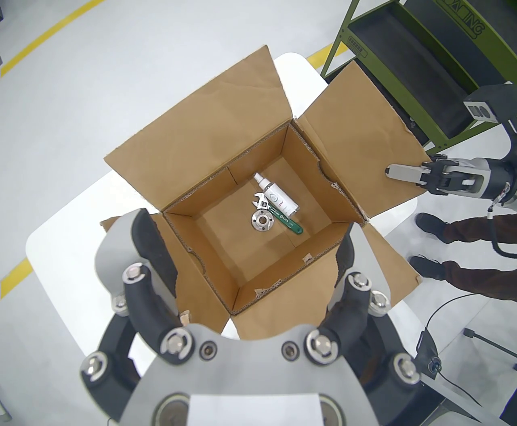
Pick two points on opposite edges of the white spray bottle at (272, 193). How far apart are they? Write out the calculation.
Physical span ≈ 14.5 cm
Endpoints: (254, 175), (294, 213)
Apparent span = √((294 - 254)² + (213 - 175)²) = 55 px
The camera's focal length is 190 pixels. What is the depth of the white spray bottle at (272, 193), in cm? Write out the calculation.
Depth = focal length · physical span / apparent span = 190 · 14.5 / 55 = 50.1 cm
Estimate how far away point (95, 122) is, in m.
1.205
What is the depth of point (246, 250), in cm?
51.1
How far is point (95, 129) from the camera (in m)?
1.200
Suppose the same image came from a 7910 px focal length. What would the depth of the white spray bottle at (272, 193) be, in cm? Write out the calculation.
Depth = focal length · physical span / apparent span = 7910 · 14.5 / 55 = 2085.4 cm
